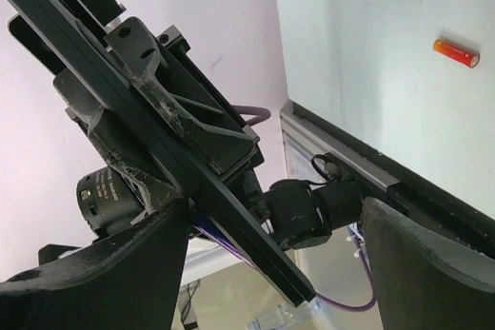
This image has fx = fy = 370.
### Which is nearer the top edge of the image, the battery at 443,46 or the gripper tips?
The battery at 443,46 is nearer the top of the image than the gripper tips.

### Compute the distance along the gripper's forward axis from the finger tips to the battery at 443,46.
Around 0.196 m to go.

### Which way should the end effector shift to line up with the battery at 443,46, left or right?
Right, that's it.

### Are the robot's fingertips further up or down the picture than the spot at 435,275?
In the picture, the robot's fingertips appear further up.

